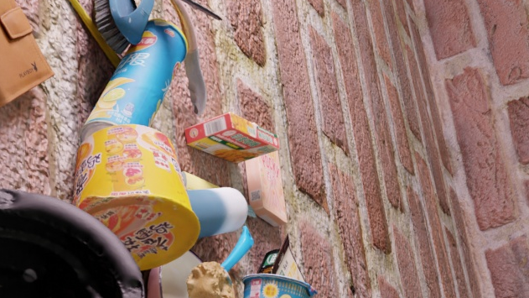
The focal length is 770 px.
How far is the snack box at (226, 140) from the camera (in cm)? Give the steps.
Opposite edges: (196, 124), (273, 151)
Actual size across the view ≈ 12.1 cm
Size in pixels = sqrt((273 - 196)^2 + (151 - 124)^2) = 82 px
Depth = focal length * actual size / size in pixels = 770 * 12.1 / 82 = 113.6 cm
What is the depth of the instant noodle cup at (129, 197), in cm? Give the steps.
Opposite edges: (105, 126), (154, 268)
Actual size across the view ≈ 15.8 cm
Size in pixels = sqrt((154 - 105)^2 + (268 - 126)^2) = 150 px
Depth = focal length * actual size / size in pixels = 770 * 15.8 / 150 = 81.1 cm
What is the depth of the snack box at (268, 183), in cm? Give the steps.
Opposite edges: (263, 154), (273, 226)
Actual size across the view ≈ 12.0 cm
Size in pixels = sqrt((273 - 263)^2 + (226 - 154)^2) = 73 px
Depth = focal length * actual size / size in pixels = 770 * 12.0 / 73 = 126.6 cm
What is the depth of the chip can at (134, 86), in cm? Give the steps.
Opposite edges: (151, 19), (81, 140)
Actual size across the view ≈ 16.6 cm
Size in pixels = sqrt((151 - 81)^2 + (140 - 19)^2) = 140 px
Depth = focal length * actual size / size in pixels = 770 * 16.6 / 140 = 91.3 cm
